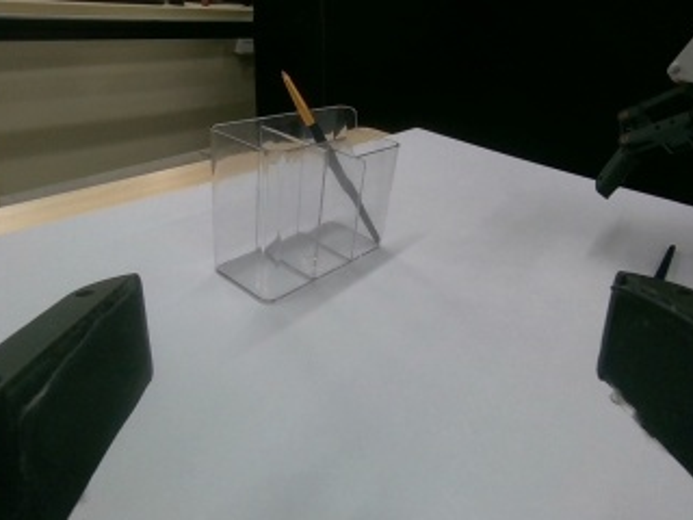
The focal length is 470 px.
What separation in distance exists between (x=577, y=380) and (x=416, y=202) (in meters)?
0.24

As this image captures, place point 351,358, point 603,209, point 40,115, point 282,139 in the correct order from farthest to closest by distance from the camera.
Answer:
point 40,115 > point 603,209 > point 282,139 > point 351,358

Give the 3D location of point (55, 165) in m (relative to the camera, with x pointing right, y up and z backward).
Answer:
(-0.905, 0.293, -1.415)

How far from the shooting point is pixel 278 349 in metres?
0.27

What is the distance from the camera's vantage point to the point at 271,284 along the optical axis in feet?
0.97

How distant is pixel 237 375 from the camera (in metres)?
0.24

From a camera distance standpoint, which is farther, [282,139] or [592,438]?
[282,139]

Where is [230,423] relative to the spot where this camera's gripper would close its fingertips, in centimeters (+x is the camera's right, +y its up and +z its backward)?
(-5.9, -6.9, -10.3)

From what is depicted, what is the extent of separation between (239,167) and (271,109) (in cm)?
129.2

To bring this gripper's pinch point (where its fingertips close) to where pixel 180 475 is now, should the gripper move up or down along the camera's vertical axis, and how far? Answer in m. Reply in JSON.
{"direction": "down", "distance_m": 0.082}

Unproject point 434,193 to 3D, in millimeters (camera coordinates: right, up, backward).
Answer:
(92, 70, -502)

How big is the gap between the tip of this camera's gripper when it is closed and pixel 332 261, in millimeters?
221

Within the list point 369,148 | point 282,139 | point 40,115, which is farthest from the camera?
point 40,115

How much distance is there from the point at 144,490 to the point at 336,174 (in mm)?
198

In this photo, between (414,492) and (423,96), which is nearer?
(414,492)

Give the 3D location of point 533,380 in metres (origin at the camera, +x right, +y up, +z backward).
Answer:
(0.105, -0.068, -0.269)

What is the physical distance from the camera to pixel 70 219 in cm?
36.2

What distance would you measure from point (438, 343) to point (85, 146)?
153.9 cm

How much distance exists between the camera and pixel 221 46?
5.750 feet

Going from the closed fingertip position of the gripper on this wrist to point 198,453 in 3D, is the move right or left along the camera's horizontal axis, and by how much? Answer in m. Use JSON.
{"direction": "left", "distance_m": 0.070}

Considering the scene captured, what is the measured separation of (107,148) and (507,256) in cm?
151.8

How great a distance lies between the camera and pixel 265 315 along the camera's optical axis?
290 mm

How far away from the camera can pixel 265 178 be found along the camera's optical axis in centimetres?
26.4

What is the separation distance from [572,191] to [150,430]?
515mm

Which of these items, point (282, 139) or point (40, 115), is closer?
point (282, 139)

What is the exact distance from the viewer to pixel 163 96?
5.356 feet

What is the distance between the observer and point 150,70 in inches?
61.18
